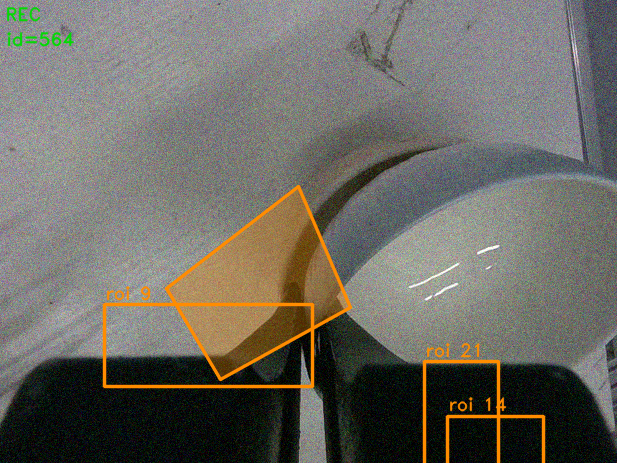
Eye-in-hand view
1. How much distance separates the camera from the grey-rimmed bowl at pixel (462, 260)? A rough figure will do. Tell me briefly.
Around 174 mm.
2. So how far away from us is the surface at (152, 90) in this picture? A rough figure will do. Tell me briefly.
Somewhere near 159 mm.
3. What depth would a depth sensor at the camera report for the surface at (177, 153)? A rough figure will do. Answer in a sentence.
The surface at (177, 153) sits about 172 mm away.
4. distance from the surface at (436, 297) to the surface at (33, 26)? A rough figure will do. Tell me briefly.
198 mm or so.
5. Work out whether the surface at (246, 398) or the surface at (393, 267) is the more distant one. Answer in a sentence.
The surface at (393, 267) is deeper.
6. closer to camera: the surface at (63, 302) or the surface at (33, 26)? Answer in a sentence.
It's the surface at (33, 26).
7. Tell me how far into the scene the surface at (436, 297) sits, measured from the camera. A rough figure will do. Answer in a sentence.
The surface at (436, 297) sits about 178 mm away.
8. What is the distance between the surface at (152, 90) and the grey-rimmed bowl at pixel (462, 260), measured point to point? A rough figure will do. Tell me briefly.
Roughly 155 mm.
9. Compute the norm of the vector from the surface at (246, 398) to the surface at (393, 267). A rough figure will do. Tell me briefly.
Roughly 144 mm in a straight line.
